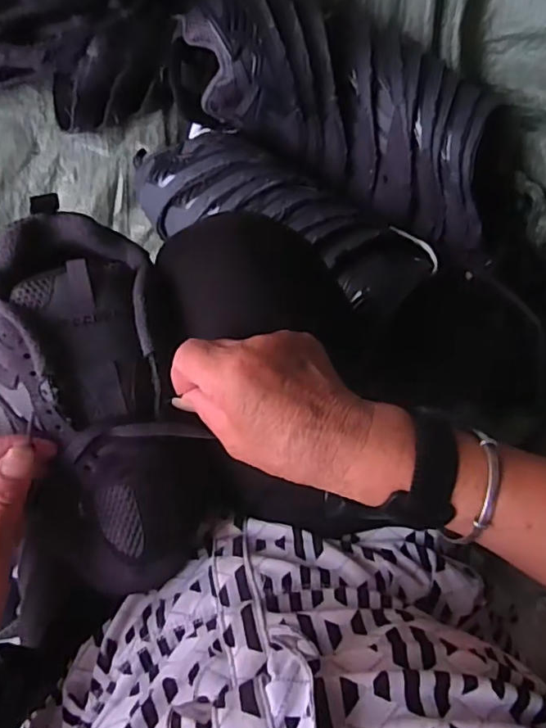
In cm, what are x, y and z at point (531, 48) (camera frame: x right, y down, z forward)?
(35.0, -42.5, 75.0)

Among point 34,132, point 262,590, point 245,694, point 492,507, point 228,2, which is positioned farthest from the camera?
point 34,132

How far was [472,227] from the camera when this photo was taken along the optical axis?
2.224 ft

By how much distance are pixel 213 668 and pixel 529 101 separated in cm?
79.1

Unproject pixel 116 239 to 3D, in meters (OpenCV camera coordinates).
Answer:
(-0.103, -0.082, 0.378)

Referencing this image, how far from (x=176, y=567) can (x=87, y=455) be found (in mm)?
96

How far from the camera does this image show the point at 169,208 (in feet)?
2.13

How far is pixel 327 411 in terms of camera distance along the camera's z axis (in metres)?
0.29

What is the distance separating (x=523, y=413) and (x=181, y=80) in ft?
2.05

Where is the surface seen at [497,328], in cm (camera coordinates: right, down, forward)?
(30.2, -4.7, 73.8)

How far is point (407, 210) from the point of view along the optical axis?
0.71 m

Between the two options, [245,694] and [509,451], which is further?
[509,451]

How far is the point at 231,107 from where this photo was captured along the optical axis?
1.970 feet

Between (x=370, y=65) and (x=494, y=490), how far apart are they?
0.52m

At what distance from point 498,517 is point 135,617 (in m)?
0.23

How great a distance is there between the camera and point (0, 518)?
0.30 meters

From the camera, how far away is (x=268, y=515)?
389 mm

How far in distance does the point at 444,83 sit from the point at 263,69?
0.735ft

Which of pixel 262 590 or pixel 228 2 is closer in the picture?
pixel 262 590

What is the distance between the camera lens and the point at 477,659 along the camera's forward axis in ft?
0.80

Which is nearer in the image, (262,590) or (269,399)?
(269,399)

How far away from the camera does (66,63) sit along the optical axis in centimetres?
63.7

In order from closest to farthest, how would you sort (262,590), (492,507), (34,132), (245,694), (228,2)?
(245,694), (492,507), (262,590), (228,2), (34,132)
